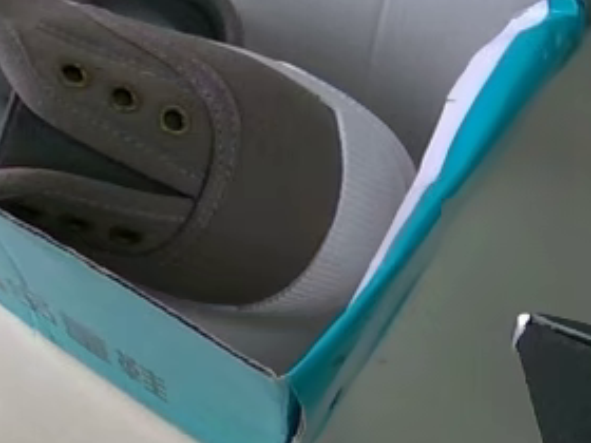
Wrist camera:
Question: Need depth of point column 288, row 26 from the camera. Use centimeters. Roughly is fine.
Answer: 25

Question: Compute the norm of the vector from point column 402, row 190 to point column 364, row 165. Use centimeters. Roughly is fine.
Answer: 1

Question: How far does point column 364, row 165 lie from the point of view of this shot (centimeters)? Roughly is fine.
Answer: 21

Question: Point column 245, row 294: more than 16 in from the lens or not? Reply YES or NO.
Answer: NO

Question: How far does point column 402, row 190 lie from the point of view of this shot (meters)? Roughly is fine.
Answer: 0.21

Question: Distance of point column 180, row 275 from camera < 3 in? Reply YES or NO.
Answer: NO

